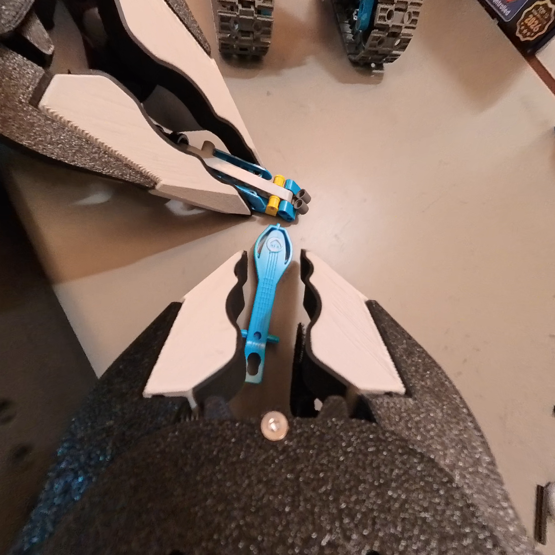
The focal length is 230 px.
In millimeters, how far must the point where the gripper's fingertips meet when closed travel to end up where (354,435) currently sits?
115

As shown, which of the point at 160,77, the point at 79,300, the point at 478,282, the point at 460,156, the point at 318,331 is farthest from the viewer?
the point at 460,156

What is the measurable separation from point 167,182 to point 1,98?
0.05 m

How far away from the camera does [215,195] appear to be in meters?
0.13

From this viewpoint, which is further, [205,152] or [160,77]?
[205,152]

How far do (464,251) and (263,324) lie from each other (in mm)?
177

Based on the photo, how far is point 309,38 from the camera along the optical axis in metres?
0.21

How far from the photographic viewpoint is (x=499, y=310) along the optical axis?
0.18 metres

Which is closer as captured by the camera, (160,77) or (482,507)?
(482,507)

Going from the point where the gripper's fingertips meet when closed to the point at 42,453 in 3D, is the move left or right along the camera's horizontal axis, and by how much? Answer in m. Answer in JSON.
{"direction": "left", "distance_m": 0.100}

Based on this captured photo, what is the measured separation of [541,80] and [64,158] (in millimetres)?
451

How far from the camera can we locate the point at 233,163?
0.15 metres

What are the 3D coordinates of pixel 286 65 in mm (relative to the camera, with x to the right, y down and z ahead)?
(7, -182, 199)

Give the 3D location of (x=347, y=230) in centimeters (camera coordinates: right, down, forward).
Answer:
(5.2, -3.5, 17.5)

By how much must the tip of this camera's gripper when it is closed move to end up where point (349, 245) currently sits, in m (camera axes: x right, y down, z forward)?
(0.054, -0.009, 0.020)

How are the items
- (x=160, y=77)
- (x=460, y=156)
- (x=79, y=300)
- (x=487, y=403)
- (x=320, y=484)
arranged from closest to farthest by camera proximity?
(x=320, y=484)
(x=160, y=77)
(x=79, y=300)
(x=487, y=403)
(x=460, y=156)

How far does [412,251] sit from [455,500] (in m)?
0.17

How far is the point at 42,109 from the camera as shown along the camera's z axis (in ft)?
0.25

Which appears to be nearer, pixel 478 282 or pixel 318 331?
pixel 318 331

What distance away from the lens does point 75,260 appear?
0.446 feet

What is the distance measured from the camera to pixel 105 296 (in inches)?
5.30

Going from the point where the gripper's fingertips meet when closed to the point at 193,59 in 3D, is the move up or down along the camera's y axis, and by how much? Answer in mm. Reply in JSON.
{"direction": "up", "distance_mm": 86}

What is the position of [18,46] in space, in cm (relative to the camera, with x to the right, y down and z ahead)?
(-8.3, -7.4, 7.5)

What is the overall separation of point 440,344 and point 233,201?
173mm

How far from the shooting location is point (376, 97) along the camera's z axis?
0.21 m

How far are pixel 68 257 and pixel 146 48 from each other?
0.11m

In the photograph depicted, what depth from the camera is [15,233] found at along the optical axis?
126 mm
